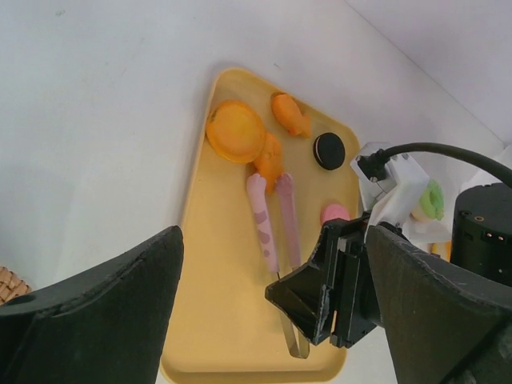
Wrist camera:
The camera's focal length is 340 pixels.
Prompt: When the gripper slides sideways to push the green donut, which side of the gripper leads, right or left, from the camera's view?
Response: right

Prompt: Coming at the black round from the side nearest the gripper: is that from the right or left in the image?
Response: left

Prompt: If the black round were pushed straight toward the green donut, which way would it move from the camera's view, left or right?
Response: right

